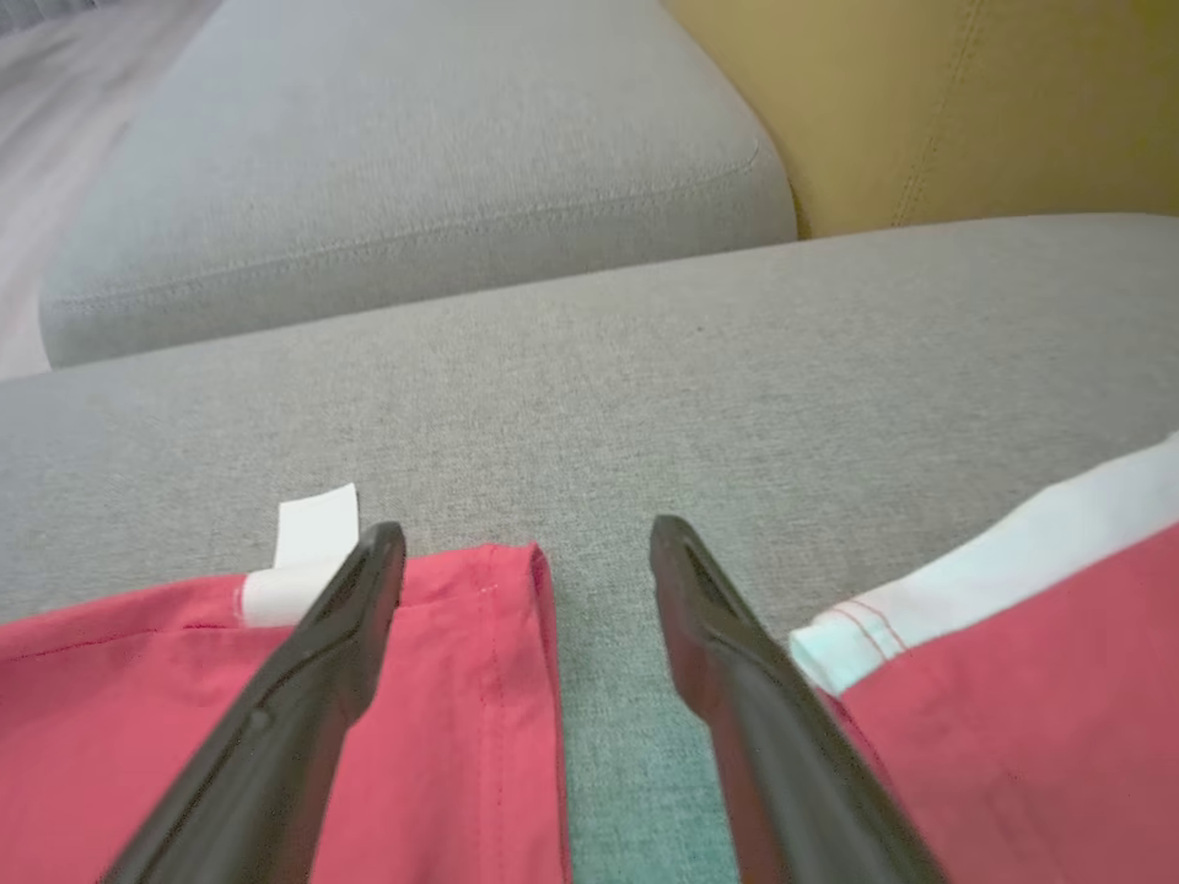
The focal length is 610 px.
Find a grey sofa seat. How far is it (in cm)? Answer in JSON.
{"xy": [388, 151], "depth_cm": 40.5}
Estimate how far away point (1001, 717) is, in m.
0.107
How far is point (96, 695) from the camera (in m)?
0.155
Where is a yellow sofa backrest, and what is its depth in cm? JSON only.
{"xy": [951, 108], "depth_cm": 32.0}
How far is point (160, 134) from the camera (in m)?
0.481
